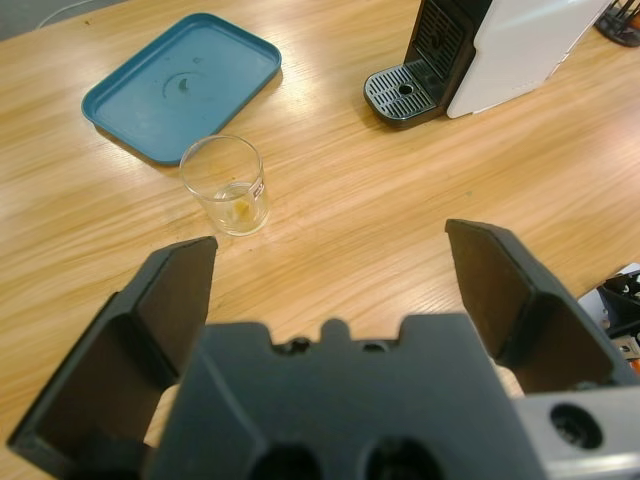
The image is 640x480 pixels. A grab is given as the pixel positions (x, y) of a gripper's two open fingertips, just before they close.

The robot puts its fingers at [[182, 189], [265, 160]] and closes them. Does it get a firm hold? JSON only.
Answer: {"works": true}

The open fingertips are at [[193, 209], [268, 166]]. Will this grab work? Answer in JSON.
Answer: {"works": true}

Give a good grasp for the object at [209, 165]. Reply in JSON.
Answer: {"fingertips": [[182, 193], [267, 162]]}

